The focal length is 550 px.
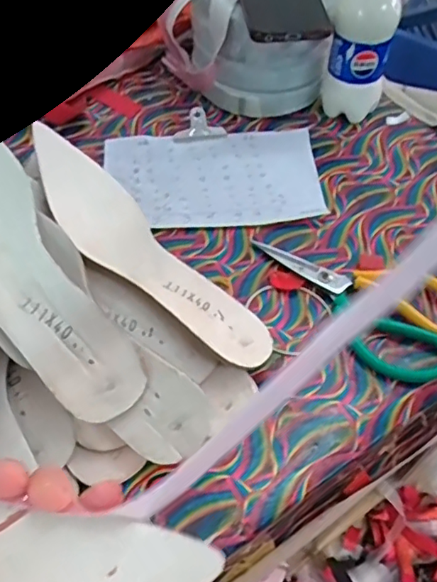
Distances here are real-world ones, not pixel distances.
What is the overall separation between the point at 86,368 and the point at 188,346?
0.257ft

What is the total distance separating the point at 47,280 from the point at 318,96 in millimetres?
395

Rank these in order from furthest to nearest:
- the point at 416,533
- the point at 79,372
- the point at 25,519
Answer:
the point at 416,533
the point at 79,372
the point at 25,519

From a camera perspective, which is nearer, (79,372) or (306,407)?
(79,372)

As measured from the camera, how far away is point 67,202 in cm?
43.4

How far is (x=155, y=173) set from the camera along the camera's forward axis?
0.550m

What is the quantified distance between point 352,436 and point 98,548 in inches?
9.11

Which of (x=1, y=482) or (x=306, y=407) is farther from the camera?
(x=306, y=407)

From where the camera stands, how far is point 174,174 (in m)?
0.551

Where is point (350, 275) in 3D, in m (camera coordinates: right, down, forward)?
(0.113, -0.013, 0.466)

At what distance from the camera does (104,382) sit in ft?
1.163

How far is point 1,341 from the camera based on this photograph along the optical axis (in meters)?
0.356

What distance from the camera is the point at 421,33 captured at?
90.0 cm

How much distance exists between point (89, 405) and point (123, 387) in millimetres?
24

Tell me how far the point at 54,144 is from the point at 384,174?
0.315m

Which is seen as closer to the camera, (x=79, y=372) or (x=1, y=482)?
(x=1, y=482)

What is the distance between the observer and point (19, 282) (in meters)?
0.364

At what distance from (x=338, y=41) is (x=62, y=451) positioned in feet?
1.504

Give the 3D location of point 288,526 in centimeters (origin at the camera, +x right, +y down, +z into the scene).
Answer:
(5.3, 17.9, 40.5)

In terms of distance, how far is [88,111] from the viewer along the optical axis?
60.6 cm

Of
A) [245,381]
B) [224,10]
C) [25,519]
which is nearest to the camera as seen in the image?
[25,519]

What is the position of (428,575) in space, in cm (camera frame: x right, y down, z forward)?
(37.1, 50.4, 93.0)

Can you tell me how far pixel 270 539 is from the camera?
399 millimetres
